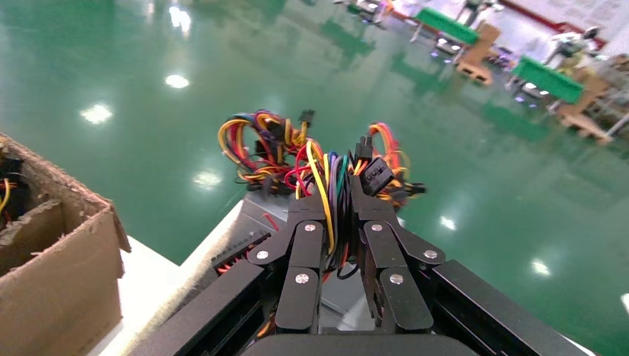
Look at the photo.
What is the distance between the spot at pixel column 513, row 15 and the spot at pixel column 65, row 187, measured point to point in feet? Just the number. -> 16.7
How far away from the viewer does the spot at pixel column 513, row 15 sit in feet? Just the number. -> 13.4
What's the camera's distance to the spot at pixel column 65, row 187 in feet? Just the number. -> 1.2
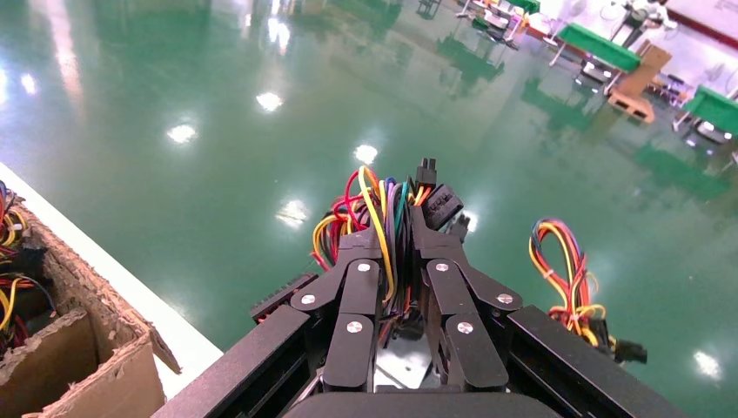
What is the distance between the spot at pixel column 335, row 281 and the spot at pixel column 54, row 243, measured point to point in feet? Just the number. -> 1.1
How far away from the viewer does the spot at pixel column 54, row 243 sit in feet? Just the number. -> 1.0
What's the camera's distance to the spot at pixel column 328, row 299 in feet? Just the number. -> 0.3
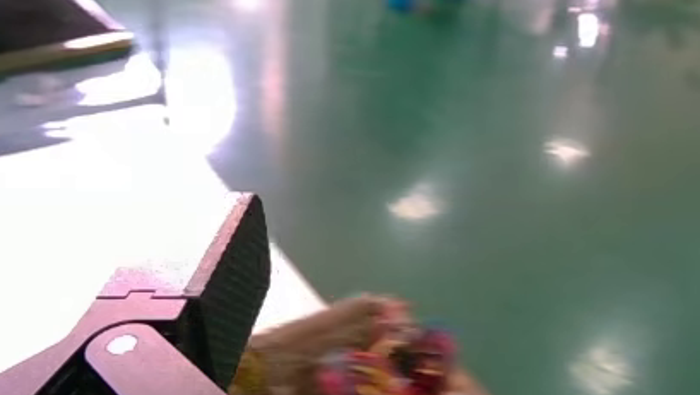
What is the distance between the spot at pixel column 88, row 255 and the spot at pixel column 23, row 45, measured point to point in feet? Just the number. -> 2.2
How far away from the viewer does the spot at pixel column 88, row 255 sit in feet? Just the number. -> 2.9
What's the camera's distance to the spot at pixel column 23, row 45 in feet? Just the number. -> 4.6
